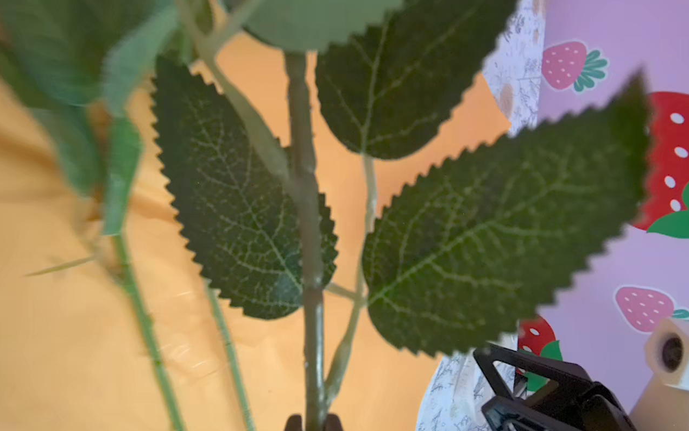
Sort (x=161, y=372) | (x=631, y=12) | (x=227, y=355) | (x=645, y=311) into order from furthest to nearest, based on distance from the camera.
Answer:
1. (x=645, y=311)
2. (x=631, y=12)
3. (x=227, y=355)
4. (x=161, y=372)

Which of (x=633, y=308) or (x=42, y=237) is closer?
(x=42, y=237)

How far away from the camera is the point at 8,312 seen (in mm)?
144

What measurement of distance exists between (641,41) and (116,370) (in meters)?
0.692

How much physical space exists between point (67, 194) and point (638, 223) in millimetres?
686

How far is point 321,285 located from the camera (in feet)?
0.265

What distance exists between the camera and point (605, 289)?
1.992 ft

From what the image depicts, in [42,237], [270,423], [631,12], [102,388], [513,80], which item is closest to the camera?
[42,237]

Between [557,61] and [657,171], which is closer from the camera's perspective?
[657,171]

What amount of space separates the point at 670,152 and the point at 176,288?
639mm

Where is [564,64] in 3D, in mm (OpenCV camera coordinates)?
(333, -214, 592)

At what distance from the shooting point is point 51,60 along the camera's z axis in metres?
0.134

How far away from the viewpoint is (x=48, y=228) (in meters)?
0.151

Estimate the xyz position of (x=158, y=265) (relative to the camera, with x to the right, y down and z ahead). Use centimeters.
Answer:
(-10.1, 2.5, 18.8)

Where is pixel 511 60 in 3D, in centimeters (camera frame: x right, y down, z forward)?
(20.8, -18.3, 48.5)

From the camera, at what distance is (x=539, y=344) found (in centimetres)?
69.0

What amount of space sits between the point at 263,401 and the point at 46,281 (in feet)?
0.529

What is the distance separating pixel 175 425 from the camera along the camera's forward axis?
20.6 cm

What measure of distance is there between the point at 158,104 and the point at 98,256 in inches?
4.94

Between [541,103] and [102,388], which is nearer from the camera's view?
[102,388]

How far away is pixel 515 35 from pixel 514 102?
0.078m

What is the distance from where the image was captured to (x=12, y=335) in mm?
146

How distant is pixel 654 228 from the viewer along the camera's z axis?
555mm
